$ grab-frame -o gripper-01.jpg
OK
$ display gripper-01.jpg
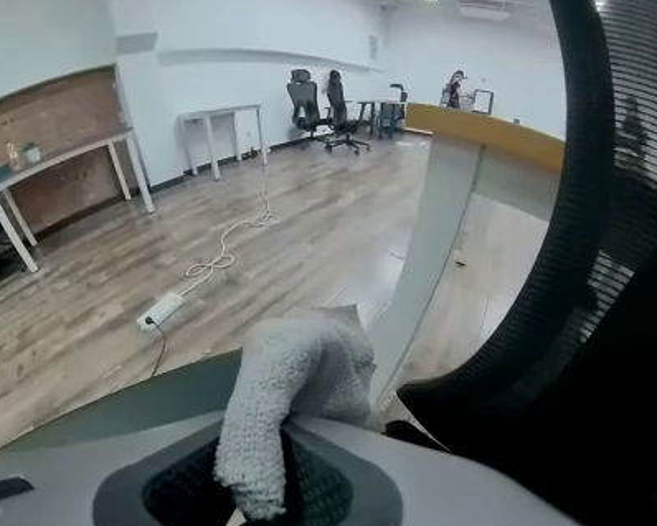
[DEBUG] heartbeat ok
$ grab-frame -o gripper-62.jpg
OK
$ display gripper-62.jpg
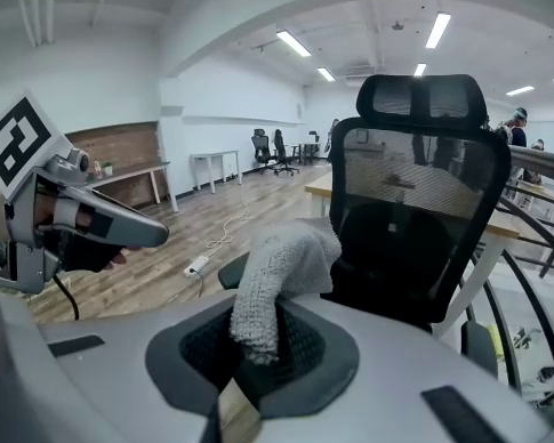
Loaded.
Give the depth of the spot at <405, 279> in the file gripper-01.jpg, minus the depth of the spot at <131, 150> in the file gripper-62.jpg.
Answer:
-167.4 centimetres
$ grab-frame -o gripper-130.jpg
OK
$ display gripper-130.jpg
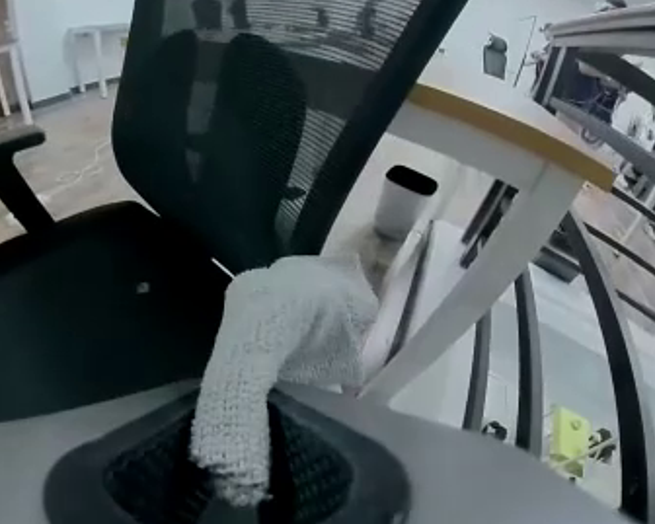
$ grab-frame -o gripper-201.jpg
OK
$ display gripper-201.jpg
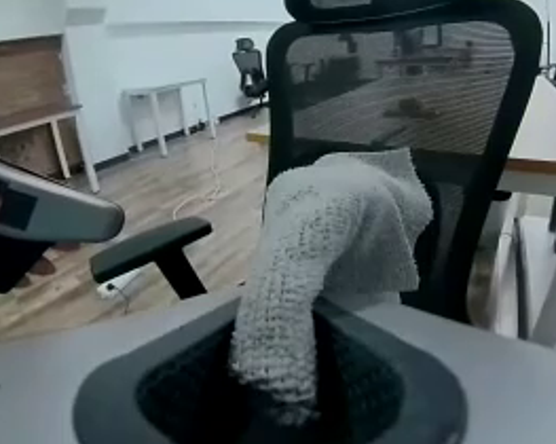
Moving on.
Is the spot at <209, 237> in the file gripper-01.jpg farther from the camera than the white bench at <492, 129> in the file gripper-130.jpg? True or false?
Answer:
true
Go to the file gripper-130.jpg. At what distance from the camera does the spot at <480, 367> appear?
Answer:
around 66.0 centimetres
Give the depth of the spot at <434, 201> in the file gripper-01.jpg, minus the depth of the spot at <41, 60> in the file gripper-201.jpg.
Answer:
-207.0 centimetres
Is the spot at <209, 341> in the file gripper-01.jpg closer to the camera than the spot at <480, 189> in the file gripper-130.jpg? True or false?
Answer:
true
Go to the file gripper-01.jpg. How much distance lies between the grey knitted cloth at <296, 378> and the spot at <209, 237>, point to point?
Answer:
around 158.2 centimetres
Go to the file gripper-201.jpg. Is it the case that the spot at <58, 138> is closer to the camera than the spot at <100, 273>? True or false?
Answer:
false
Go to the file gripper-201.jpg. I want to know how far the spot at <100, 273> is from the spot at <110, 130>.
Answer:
around 305.4 centimetres
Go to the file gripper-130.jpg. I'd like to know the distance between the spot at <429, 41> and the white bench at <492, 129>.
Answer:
around 15.4 centimetres
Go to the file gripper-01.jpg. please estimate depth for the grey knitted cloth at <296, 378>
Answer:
around 9.3 centimetres
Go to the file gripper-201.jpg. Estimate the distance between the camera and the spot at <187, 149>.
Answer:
around 334.6 centimetres
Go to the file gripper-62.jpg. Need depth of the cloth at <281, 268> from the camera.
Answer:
around 10.0 centimetres
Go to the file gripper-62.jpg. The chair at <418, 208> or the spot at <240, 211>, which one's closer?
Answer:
the chair at <418, 208>
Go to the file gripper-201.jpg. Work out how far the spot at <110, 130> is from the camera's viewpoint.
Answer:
around 302.0 centimetres
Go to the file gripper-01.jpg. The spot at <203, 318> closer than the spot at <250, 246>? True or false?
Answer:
true
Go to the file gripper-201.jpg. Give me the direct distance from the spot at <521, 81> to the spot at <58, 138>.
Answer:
around 343.6 centimetres
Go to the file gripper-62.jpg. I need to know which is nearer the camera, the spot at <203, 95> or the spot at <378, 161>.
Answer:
the spot at <378, 161>
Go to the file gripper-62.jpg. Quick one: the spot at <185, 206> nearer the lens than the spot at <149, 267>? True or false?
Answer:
false
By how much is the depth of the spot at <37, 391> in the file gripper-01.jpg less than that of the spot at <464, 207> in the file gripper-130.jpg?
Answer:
136.1 centimetres
